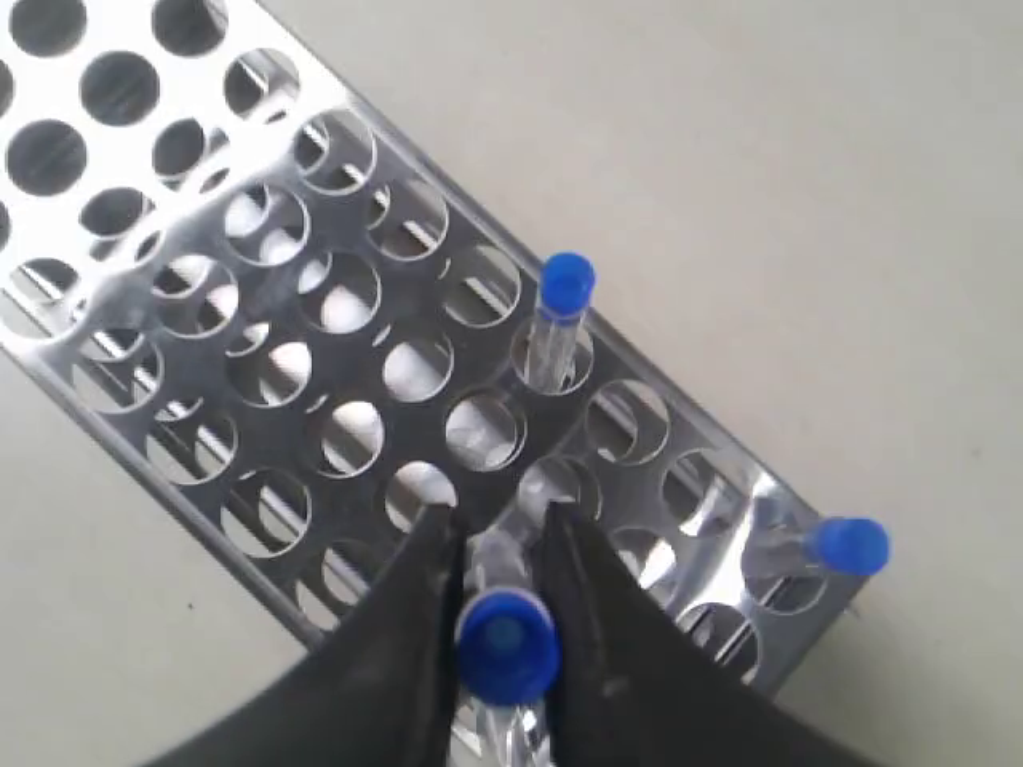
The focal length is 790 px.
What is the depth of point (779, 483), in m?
0.20
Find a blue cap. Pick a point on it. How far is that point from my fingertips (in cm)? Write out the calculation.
Where the fingertips would meet: at (505, 559), depth ≈ 12.0 cm
Blue cap: at (509, 654), depth ≈ 9.2 cm
Forward = object depth - fingertip depth = 9.2 - 12.0 = -2.8 cm
Right of the fingertips ≈ 0.1 cm
Down from the fingertips ≈ 0.3 cm
Straight-line distance = sqrt(forward^2 + right^2 + down^2) = sqrt((-2.8)^2 + 0.1^2 + 0.3^2) = 2.8 cm
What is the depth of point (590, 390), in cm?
20.2
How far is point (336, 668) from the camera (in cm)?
7.3
